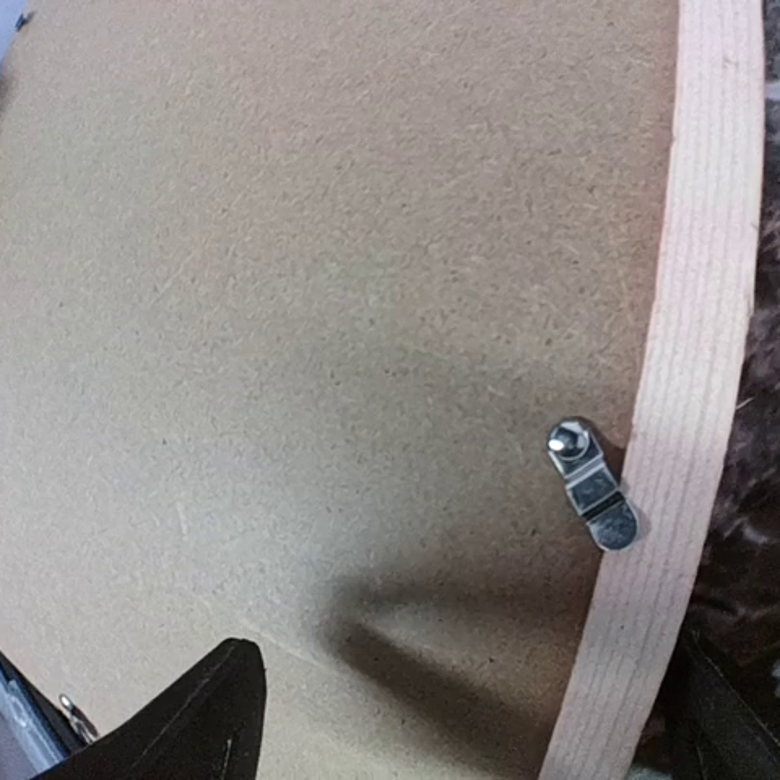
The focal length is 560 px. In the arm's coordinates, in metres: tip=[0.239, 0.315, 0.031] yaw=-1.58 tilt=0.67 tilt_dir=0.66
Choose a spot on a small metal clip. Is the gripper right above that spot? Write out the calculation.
Small metal clip: pixel (576, 454)
Going straight down, the gripper lands at: (494, 647)
Offset right in the picture ≈ 0.018 m
Offset up in the picture ≈ 0.040 m
Picture right, in the arm's axes = (cos(yaw), sin(yaw)) = (cos(-1.58), sin(-1.58)) = (-0.009, -1.000)
Picture up, in the arm's axes = (-sin(yaw), cos(yaw)) = (1.000, -0.009)
Move = offset right · picture right + offset up · picture up = 0.018 · (-0.009, -1.000) + 0.040 · (1.000, -0.009) = (0.040, -0.018) m
New position = tip + move = (0.239, 0.315) + (0.040, -0.018) = (0.279, 0.297) m
Length of the move = √(0.040² + (-0.018)²) = 0.044 m
Lined up (within 0.02 m)? 0.044 ≥ 0.02, so no
